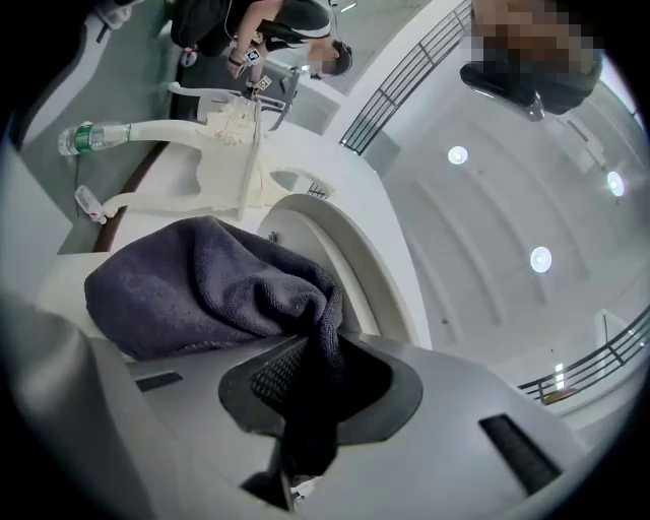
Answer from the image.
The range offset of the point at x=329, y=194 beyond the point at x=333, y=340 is 1.26 m.
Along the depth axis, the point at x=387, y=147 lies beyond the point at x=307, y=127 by 1.00 m.
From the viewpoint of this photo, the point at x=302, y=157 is 1.59 m away.
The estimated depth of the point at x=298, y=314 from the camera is 0.11 m.
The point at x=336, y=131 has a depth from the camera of 2.90 m.
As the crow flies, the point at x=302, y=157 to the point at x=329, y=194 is 0.70 m.
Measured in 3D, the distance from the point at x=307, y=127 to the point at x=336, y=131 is 0.68 m.
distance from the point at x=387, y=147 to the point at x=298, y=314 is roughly 5.22 m
